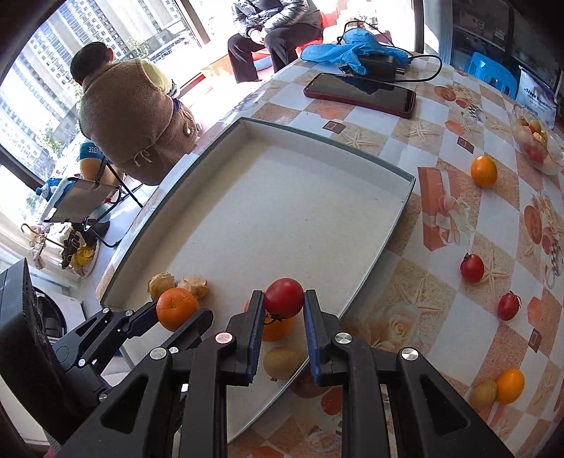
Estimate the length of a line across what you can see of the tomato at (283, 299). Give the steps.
Real size ≈ 2.1 cm
Opposite edges: (281, 278), (286, 318)
Apparent size = √((286 - 281)² + (318 - 278)²) = 40 px
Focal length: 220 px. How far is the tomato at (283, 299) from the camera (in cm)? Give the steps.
Depth = focal length · real size / apparent size = 220 · 2.1 / 40 = 11.6 cm
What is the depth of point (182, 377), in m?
0.06
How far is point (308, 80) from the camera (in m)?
0.29
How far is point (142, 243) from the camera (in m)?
0.21
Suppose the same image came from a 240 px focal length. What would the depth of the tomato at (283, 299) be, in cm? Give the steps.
Depth = focal length · real size / apparent size = 240 · 2.1 / 40 = 12.6 cm
